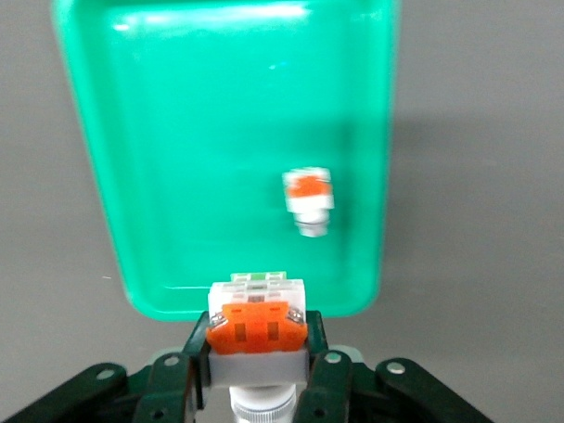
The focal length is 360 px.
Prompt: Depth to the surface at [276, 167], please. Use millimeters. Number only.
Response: 354

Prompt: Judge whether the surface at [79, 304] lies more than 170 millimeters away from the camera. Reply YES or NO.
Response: YES

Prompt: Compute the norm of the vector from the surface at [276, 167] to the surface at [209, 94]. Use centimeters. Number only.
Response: 9.2

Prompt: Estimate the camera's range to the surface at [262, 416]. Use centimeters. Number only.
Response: 14.1

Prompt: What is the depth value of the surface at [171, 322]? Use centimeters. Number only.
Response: 43.6

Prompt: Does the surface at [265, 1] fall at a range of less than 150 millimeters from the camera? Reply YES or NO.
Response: NO

